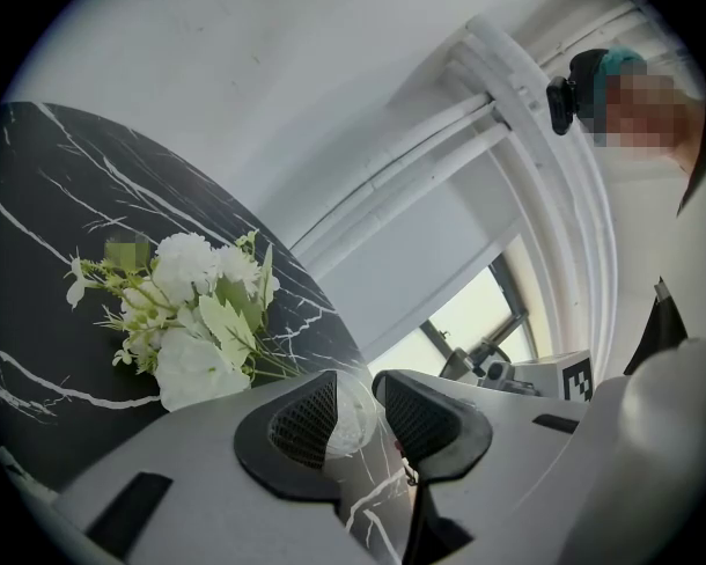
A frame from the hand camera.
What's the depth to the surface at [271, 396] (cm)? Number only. 7.0
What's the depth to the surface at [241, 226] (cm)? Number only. 33.5
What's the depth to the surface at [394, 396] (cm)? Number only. 9.4
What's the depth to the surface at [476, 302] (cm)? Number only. 129.3
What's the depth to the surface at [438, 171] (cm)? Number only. 63.4
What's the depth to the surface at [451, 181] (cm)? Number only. 82.1
